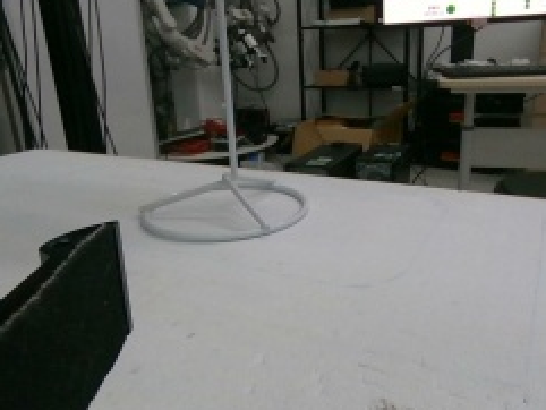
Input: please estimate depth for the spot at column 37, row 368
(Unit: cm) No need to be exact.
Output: approx. 7 cm
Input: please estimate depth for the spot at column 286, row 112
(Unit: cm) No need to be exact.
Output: approx. 354 cm
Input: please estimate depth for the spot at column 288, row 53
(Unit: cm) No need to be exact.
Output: approx. 339 cm
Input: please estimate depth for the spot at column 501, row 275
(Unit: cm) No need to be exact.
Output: approx. 28 cm
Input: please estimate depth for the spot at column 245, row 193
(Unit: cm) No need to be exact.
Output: approx. 47 cm
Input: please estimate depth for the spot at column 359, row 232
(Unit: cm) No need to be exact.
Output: approx. 35 cm
